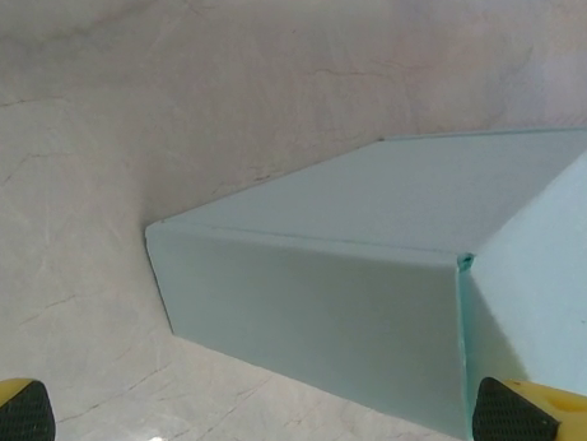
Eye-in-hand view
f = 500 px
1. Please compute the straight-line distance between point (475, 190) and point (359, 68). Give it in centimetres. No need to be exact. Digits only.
13
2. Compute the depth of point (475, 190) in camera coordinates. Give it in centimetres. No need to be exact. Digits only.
14
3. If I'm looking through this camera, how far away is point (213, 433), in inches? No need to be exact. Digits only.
7
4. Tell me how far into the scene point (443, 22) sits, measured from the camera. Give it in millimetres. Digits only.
324
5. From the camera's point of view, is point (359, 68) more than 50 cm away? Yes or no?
No.
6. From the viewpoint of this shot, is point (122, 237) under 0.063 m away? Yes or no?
No.
